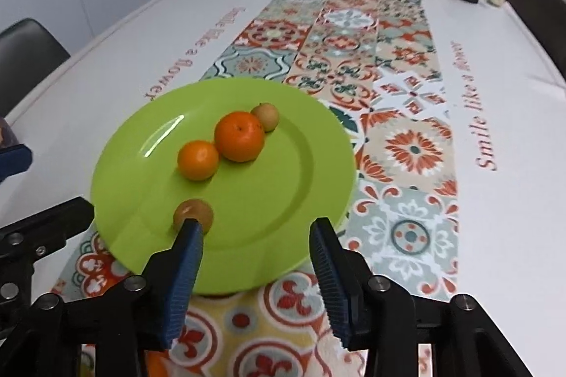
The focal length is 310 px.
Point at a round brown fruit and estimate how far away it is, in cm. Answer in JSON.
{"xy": [195, 208], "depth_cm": 20.1}
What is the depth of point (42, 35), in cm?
44.0
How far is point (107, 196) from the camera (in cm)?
22.5
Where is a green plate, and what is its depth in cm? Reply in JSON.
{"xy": [266, 201], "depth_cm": 22.7}
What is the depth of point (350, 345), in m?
0.07
